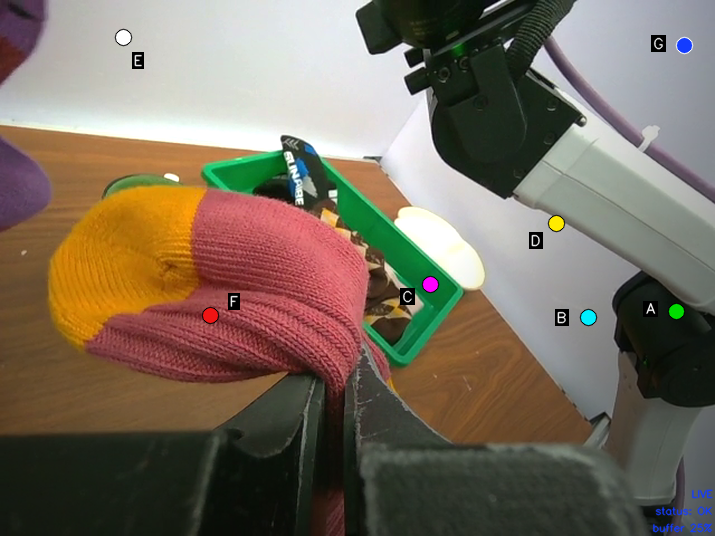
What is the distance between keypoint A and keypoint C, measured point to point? Approximately 0.428 m.
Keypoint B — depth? 0.802 m or so.
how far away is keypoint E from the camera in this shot 0.557 m or so.
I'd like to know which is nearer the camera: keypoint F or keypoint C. It looks like keypoint F is nearer.
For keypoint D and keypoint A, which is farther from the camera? I think keypoint D.
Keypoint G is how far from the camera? Depth: 0.662 m.
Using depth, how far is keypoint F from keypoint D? Somewhere around 0.829 m.
